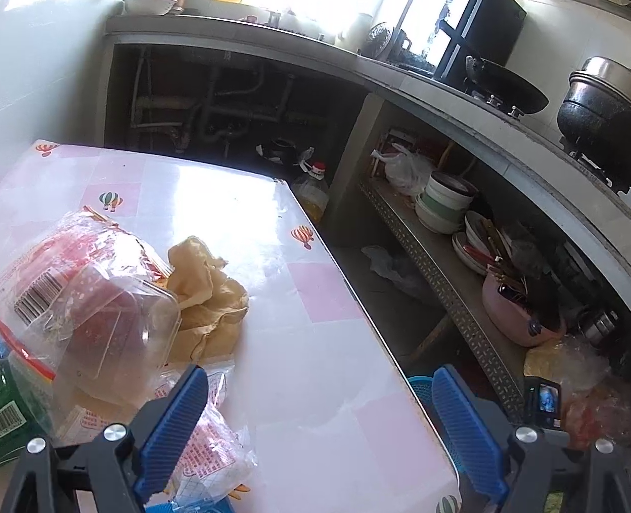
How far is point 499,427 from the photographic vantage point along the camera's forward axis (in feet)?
0.229

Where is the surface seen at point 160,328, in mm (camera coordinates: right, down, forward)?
(-115, 50, 205)

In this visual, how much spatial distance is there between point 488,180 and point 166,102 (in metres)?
1.545

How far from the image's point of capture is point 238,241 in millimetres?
407

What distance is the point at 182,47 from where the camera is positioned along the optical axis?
89.5 cm

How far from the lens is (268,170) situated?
126.1cm

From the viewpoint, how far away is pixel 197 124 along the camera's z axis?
1376mm

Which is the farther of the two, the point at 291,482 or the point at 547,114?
the point at 547,114

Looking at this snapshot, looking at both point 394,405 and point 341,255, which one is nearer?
point 394,405

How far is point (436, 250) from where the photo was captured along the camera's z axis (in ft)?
2.765

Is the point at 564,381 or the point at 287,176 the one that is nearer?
the point at 564,381

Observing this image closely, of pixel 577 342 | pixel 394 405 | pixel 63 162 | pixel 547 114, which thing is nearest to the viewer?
pixel 394 405

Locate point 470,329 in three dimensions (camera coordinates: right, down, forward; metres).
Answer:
(0.367, 0.163, 0.655)

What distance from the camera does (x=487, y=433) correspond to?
0.224 feet

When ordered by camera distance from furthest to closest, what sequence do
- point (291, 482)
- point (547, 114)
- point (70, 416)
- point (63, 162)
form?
point (547, 114) > point (63, 162) > point (291, 482) > point (70, 416)

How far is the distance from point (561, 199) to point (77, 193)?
2.559 ft

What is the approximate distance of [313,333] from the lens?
1.071ft

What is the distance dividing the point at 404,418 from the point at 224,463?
0.194 metres

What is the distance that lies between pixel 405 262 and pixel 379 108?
66.1cm

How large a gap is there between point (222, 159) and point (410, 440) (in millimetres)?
1544

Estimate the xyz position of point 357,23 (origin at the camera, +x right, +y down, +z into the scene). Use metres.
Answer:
(0.214, -1.243, 1.301)

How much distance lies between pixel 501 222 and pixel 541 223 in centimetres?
19.5

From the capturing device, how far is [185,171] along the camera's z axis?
51.3 centimetres
